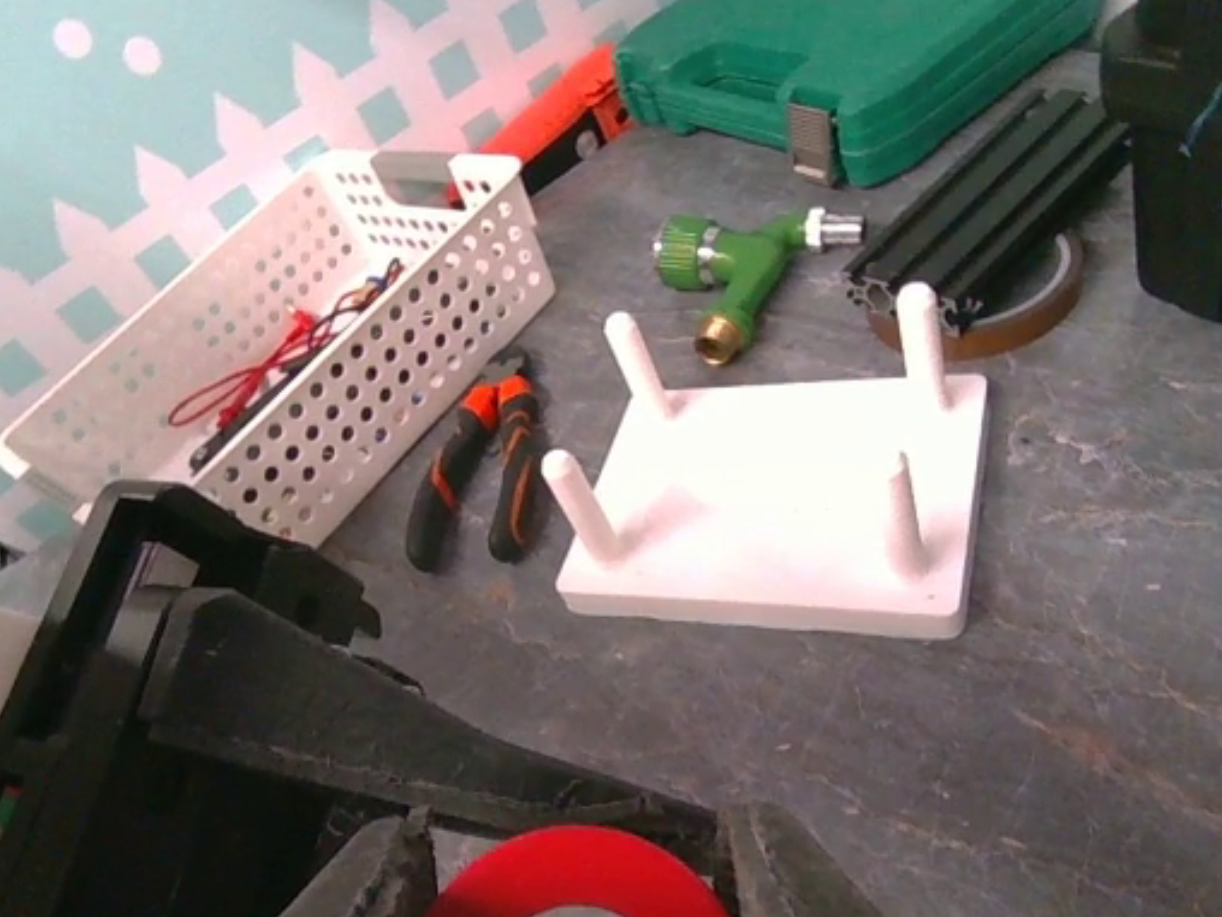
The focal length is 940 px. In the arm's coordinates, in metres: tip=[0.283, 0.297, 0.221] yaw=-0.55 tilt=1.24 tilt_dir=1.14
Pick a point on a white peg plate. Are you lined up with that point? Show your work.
White peg plate: pixel (782, 506)
Where the gripper would land if it went straight down: below the image
Gap right in the image: about 0.024 m
Gap up in the image: about 0.226 m
Image right, in the arm's axes = (cos(yaw), sin(yaw)) = (cos(-0.55), sin(-0.55)) = (0.853, -0.523)
Image up, in the arm's axes = (-sin(yaw), cos(yaw)) = (0.523, 0.853)
Move = gap right * image right + gap up * image up = 0.024 * (0.853, -0.523) + 0.226 * (0.523, 0.853) = (0.139, 0.180) m
New position = tip + move = (0.283, 0.297) + (0.139, 0.180) = (0.422, 0.477) m
Length of the move = sqrt(0.139^2 + 0.180^2) = 0.227 m
Lined up (within 0.02 m)? 0.227 >= 0.02, so no
